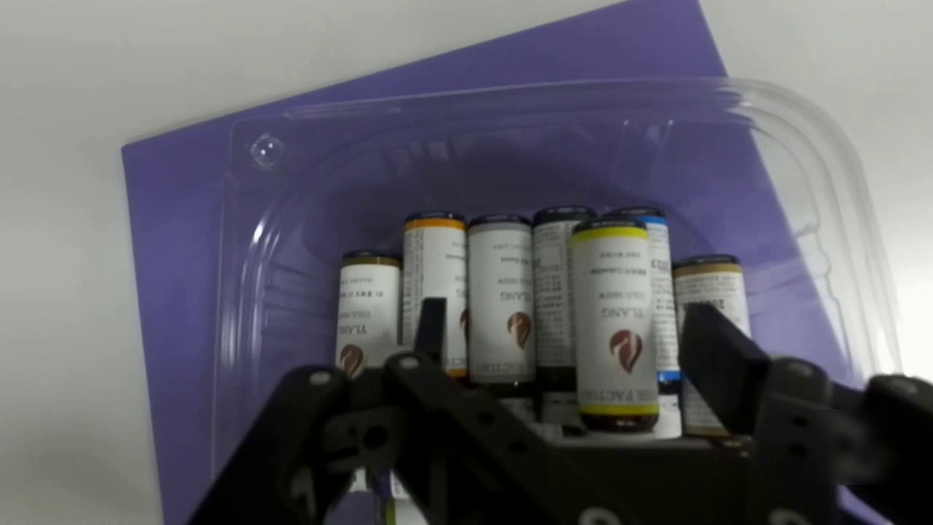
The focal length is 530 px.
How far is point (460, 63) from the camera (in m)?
0.233
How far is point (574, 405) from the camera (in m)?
0.173
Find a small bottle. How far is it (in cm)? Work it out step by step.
Pixel: (617, 363)
Endpoints: (610, 220), (619, 432)
Size in pixels = √((619 - 610)² + (432 - 220)²) = 212 px
Actual size ≈ 6.3 cm
Depth = focal length · actual size / size in pixels = 530 · 6.3 / 212 = 15.8 cm
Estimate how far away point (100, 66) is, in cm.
24.9
